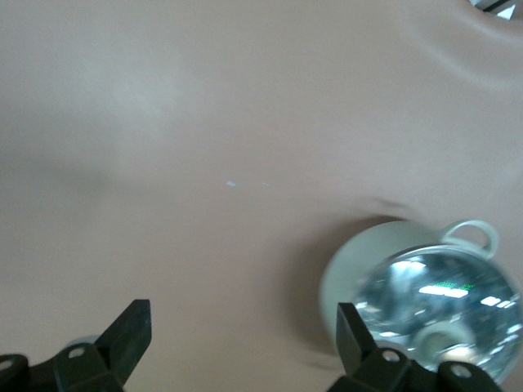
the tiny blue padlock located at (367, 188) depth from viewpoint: No tiny blue padlock in view.
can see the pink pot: No.
the pot located at (429, 299) left/right from fingers: Right: 240 millimetres.
